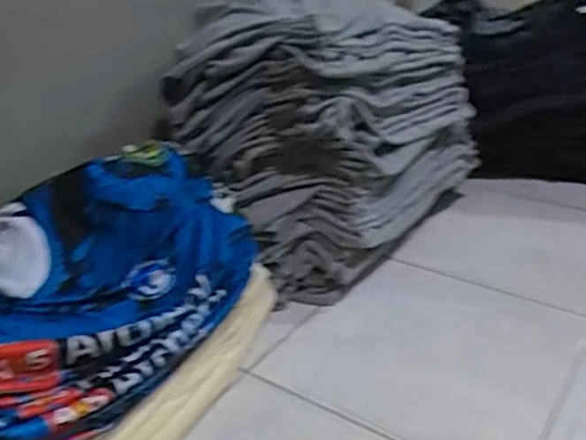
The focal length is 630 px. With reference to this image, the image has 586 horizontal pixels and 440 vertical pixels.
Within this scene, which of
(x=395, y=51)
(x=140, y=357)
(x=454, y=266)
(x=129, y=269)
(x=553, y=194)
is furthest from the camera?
(x=553, y=194)

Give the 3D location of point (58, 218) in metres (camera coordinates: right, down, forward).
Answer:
(-0.303, -0.002, 0.823)

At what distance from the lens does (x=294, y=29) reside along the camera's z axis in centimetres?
86.8

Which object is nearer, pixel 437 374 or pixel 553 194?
pixel 437 374

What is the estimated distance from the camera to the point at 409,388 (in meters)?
0.876

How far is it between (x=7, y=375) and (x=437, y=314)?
0.616m

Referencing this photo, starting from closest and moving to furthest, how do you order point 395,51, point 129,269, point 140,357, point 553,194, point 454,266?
point 140,357 < point 129,269 < point 395,51 < point 454,266 < point 553,194

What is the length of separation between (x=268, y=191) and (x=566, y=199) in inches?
27.62

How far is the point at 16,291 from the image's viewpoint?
2.476 feet

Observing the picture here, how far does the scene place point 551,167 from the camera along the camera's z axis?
4.310 ft

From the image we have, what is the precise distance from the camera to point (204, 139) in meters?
0.933

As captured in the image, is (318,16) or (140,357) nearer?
(140,357)

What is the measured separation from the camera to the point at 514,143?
1.293 meters

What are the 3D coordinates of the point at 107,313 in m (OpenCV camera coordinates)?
(-0.227, 0.114, 0.781)

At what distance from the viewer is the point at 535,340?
3.084 ft

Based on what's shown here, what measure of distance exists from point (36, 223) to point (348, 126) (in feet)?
1.486

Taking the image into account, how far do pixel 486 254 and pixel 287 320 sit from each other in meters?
0.430

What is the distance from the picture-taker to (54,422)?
62.2 centimetres

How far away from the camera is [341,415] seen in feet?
2.759

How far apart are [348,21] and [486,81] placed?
0.413m

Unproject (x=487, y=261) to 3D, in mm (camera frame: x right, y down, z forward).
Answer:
(368, 78, 1186)

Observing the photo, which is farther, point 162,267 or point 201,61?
point 201,61

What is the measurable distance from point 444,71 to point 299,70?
1.244 ft
